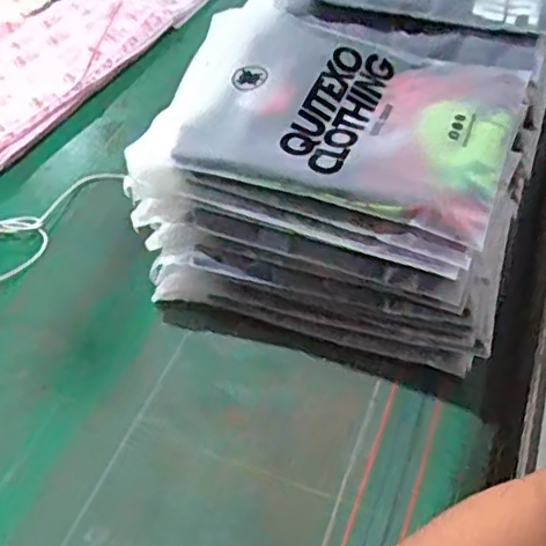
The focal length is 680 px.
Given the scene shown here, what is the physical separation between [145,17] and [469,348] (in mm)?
857

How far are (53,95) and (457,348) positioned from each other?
2.310 ft

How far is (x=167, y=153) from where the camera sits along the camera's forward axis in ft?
2.14

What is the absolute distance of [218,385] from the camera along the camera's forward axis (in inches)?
27.78

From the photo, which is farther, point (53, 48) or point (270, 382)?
point (53, 48)

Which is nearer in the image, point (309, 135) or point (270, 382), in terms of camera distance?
point (309, 135)

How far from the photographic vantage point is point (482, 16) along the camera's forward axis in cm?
70.2

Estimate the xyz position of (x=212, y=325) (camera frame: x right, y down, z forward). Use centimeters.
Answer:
(-6.7, 5.8, 75.9)

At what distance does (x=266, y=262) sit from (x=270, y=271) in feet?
0.04

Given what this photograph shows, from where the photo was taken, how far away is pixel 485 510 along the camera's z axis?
0.42 meters

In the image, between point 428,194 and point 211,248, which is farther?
point 211,248

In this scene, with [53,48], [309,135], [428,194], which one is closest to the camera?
[428,194]

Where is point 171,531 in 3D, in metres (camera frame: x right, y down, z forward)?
(-0.091, 0.233, 0.618)

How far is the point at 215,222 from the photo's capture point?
0.66 metres

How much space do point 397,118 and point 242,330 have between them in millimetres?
278

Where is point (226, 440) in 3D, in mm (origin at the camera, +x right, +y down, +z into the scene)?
(-45, 163, 667)

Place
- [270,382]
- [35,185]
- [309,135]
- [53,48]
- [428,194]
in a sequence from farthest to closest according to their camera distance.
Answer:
1. [53,48]
2. [35,185]
3. [270,382]
4. [309,135]
5. [428,194]

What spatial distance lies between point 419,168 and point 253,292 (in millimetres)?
219

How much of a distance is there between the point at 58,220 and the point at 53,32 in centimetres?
44.6

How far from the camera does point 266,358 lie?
2.401ft

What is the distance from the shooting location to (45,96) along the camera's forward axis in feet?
3.38

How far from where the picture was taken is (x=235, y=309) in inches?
28.95

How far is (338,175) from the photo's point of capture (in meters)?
0.59
